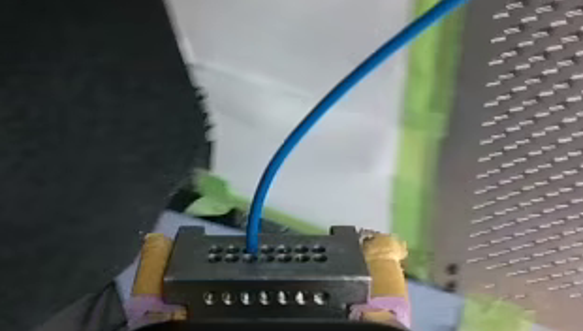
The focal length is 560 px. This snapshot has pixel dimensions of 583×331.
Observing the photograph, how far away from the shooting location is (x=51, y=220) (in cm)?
56.2

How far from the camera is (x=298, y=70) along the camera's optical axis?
0.585m

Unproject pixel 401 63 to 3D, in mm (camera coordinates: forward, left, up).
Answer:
(506, -97, 90)

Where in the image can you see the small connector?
(267, 271)

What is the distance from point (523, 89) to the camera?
1.522ft

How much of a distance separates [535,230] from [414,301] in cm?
19.4

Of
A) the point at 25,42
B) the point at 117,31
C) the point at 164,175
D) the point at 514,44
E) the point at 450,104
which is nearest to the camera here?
the point at 514,44

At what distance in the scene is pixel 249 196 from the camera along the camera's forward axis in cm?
76.6

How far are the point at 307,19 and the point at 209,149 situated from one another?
0.281 m

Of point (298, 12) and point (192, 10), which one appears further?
point (192, 10)

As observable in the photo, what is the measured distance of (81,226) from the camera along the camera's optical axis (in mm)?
581

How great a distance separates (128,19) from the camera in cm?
61.7

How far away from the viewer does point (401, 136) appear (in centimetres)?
55.7

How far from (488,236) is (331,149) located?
18.2cm

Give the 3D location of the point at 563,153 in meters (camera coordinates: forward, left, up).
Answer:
(0.482, -0.224, 0.010)

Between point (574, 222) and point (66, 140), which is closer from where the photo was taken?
point (574, 222)

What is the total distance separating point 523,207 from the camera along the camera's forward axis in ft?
1.760

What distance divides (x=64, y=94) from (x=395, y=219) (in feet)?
1.237

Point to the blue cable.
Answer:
(333, 102)
